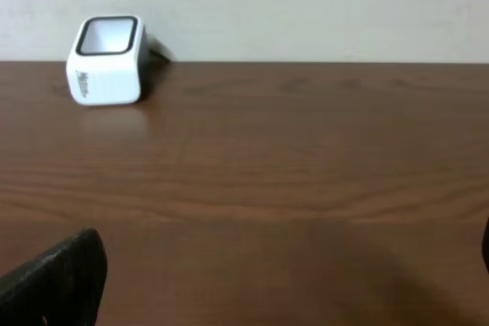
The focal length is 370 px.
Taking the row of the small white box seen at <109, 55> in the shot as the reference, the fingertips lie below it.
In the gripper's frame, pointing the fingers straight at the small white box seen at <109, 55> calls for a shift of 22 cm left and 5 cm down.
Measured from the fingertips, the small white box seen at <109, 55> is 44 cm away.
